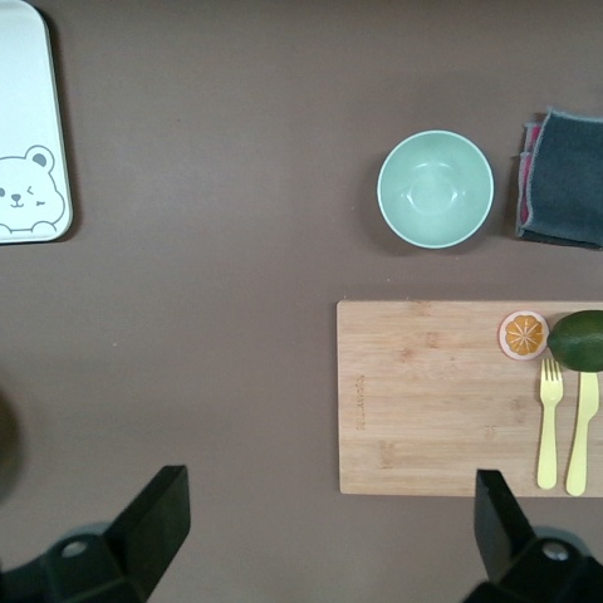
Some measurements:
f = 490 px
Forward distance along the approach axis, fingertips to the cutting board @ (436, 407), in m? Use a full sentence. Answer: The forward distance from the fingertips along the gripper's axis to the cutting board @ (436, 407) is 0.399 m.
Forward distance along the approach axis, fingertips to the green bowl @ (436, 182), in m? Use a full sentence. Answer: The forward distance from the fingertips along the gripper's axis to the green bowl @ (436, 182) is 0.393 m.
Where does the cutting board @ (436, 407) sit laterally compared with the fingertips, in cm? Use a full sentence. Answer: The lateral move that lines the hand up with the cutting board @ (436, 407) is 9.5 cm to the right.
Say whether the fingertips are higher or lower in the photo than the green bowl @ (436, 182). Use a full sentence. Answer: The fingertips are lower in the photo.
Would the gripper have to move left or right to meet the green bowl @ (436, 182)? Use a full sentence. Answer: For alignment with the green bowl @ (436, 182), the direction of travel is right.
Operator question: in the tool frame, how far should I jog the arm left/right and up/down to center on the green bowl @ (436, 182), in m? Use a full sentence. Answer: To line the gripper up with the green bowl @ (436, 182) in its own frame, it should move 0.090 m to the right and 0.149 m up.
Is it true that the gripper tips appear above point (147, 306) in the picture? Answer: No.
